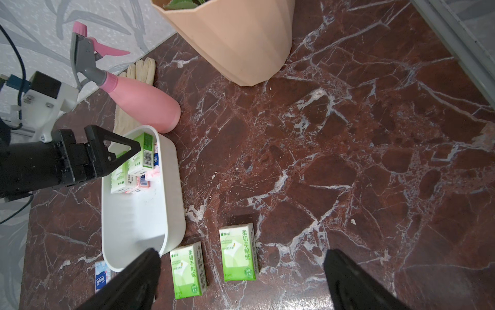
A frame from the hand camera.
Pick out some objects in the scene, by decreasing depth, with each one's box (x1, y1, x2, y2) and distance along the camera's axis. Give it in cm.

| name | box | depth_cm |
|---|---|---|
| beige glove | [113, 58, 156, 135] | 47.9 |
| white plastic bin | [102, 125, 186, 272] | 39.3 |
| blue tissue pack | [95, 261, 118, 292] | 36.9 |
| pink spray bottle | [71, 21, 180, 133] | 34.7 |
| green tissue pack | [170, 242, 207, 299] | 29.8 |
| green tissue pack | [219, 223, 259, 281] | 27.2 |
| beige plant pot | [151, 0, 295, 86] | 23.7 |

